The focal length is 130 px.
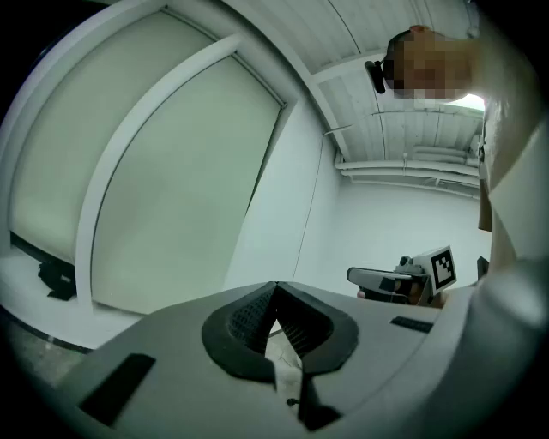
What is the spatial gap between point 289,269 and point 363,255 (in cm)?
112.8

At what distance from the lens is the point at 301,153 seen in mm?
1222

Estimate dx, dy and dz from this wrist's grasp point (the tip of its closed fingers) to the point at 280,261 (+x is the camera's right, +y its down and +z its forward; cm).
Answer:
(3.1, 34.9, 109.4)

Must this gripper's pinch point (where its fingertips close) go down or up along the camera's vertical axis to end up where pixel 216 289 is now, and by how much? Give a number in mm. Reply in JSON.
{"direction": "down", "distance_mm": 428}

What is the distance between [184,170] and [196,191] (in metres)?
0.14

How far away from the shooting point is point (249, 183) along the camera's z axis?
3.060ft

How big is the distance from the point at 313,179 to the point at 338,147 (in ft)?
3.38

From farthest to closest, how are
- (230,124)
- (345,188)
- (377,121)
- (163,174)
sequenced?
(345,188)
(377,121)
(230,124)
(163,174)

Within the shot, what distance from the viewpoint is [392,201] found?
1548 mm

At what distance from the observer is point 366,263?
1.54 meters

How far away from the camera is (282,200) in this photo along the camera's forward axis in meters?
1.12

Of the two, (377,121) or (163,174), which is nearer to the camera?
(163,174)

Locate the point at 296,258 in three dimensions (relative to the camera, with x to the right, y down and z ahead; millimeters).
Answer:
(225, 438, 1394)

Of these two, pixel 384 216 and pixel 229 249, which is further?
pixel 384 216

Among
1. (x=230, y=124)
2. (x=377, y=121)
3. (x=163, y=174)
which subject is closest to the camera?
(x=163, y=174)

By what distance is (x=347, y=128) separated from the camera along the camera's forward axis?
4.293 feet

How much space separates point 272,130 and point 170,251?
4.157ft

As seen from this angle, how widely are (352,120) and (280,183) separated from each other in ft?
4.70

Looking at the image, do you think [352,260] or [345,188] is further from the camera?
[345,188]

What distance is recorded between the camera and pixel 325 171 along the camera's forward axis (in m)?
1.65

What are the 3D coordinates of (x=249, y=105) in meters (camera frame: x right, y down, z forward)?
(-0.230, -0.981, 0.891)

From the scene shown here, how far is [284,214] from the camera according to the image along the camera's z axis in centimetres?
116.0

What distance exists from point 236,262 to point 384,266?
184.7 cm

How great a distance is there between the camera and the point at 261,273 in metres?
1.05

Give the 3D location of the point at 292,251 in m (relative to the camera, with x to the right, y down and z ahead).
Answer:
(0.167, 0.340, 1.320)

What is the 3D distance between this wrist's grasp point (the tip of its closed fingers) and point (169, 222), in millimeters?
739

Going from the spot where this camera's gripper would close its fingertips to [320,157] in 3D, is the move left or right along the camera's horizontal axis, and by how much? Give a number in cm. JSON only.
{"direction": "right", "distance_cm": 55.3}
